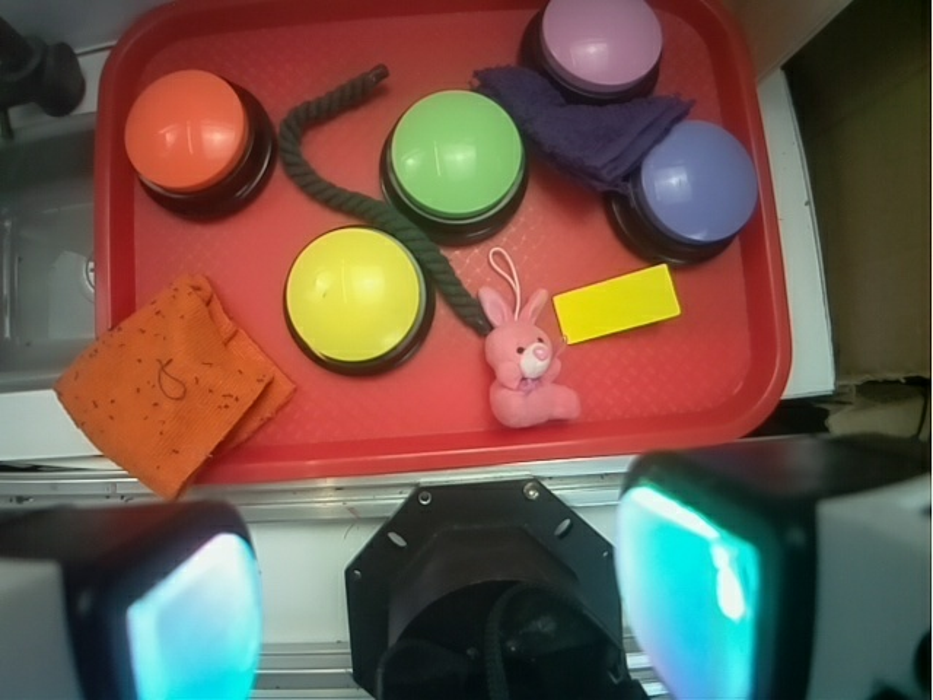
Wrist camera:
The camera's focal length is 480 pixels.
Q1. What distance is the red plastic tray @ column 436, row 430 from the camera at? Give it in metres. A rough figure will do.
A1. around 0.29 m

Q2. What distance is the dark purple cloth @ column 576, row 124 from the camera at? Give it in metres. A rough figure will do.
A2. around 0.27 m

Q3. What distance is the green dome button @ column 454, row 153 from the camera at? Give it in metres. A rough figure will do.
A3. around 0.27 m

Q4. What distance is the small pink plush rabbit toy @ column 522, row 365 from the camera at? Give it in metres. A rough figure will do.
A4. around 0.26 m

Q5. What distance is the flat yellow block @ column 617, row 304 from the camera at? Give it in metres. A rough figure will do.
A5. around 0.28 m

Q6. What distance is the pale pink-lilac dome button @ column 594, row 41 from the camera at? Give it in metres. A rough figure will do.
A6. around 0.27 m

